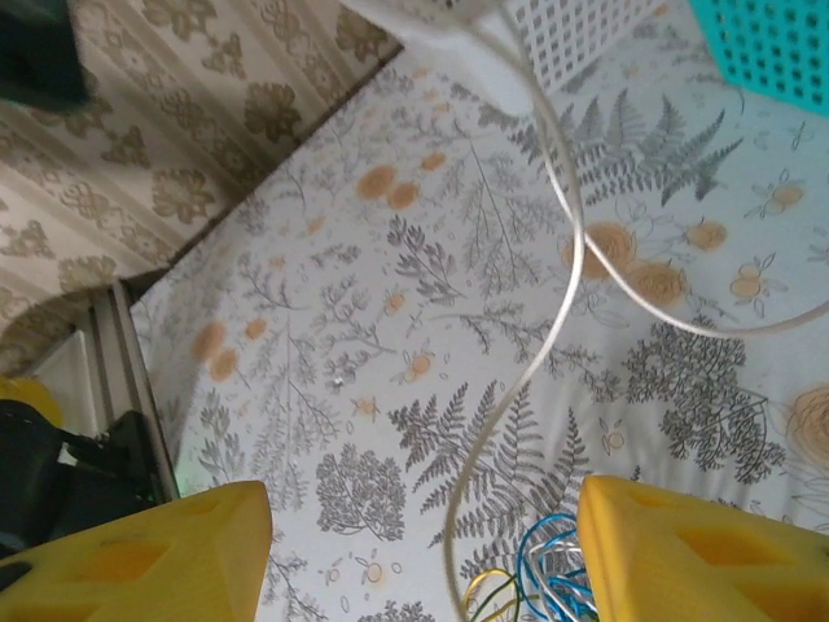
Q1. Compared with panning left, does panning the camera right carry more or less chance of the holey teal basket at x=770, y=44 blocking the middle of the view?
A1. More

Q2. Would lifting the white basket at x=565, y=33 straight up in the picture leave it on the left side of the image?
A2. No

